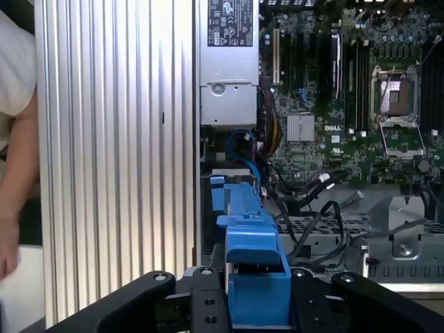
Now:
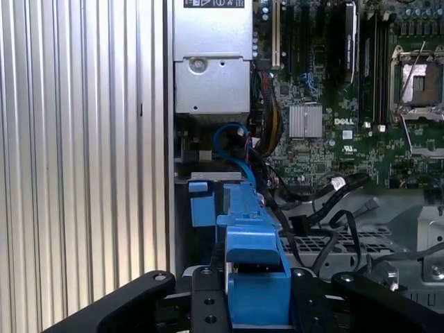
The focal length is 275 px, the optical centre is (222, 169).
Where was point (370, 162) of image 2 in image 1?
[354, 162]
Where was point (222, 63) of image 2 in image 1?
[236, 87]
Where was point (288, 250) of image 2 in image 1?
[286, 232]
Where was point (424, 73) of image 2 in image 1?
[398, 89]
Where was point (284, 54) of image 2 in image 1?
[282, 73]
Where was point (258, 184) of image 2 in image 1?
[262, 179]
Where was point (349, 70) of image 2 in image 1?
[334, 88]
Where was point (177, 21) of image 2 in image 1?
[202, 56]
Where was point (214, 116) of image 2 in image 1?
[229, 126]
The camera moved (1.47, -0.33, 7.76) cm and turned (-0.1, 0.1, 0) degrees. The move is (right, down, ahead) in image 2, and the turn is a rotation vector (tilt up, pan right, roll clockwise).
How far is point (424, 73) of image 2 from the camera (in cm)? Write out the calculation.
Match in image 1: (398, 89)
Lens distortion: small
Corrected for the turn = (398, 89) rotated by (0.1, -0.1, 0) degrees = (397, 89)
Shift in x = 397 - 424 = -27 px
Pixels from centre = 397 - 222 = 175 px
Depth = (focal length · move right - pixels from centre · move ahead) / shift = (275 · 1.47 - 175 · 7.76) / (-27) = (404.25 - 1358) / (-27) = -953.75 / (-27) = 35.3 cm
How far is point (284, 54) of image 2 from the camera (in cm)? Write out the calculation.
Match in image 1: (282, 73)
Lens distortion: small
Corrected for the turn = (282, 73) rotated by (0.1, -0.1, 0) degrees = (282, 72)
Shift in y = 72 - 54 = 18 px
Pixels from centre = 72 - 169 = -97 px
Depth = (focal length · move down - pixels from centre · move ahead) / shift = (275 · (-0.33) - (-97) · 7.76) / 18 = (-90.75 - (-752.72)) / 18 = 661.97 / 18 = 36.8 cm
